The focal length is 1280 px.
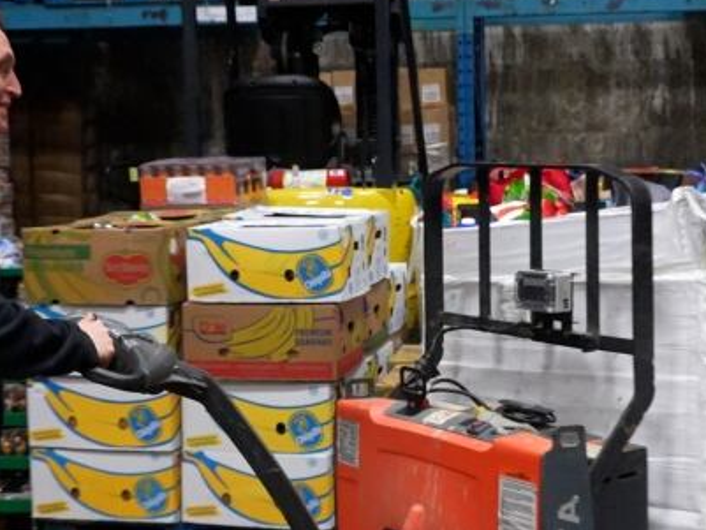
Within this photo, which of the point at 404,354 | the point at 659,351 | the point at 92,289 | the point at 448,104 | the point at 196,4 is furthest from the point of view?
the point at 448,104

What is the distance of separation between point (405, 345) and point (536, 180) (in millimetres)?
3620

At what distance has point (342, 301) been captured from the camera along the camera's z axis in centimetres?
515

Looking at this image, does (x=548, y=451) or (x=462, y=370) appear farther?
(x=462, y=370)

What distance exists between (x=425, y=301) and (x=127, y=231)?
1992mm

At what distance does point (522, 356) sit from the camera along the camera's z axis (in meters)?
3.50

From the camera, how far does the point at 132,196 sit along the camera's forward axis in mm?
9856

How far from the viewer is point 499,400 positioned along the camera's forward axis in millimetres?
3510

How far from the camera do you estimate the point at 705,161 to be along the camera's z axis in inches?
408

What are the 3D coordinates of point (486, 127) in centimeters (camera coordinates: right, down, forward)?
(107, -110, 1027)

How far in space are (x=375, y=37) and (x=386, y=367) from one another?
7.59ft

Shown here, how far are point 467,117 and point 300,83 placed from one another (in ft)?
6.28

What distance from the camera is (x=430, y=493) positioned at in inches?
114

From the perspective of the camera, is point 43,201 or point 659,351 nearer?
point 659,351

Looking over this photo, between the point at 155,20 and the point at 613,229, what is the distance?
5.93 metres

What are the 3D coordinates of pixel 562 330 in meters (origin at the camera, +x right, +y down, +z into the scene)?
(0.51, 0.16, 3.09)

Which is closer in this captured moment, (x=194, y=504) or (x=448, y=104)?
(x=194, y=504)

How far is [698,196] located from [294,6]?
4.80 metres

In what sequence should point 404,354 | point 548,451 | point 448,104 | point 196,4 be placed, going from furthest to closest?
1. point 448,104
2. point 196,4
3. point 404,354
4. point 548,451

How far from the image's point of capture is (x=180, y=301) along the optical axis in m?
5.37

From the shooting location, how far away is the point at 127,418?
5310 millimetres

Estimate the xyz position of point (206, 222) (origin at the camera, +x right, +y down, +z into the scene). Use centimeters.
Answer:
(-60, -17, 536)

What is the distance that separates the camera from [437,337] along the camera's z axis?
3424mm
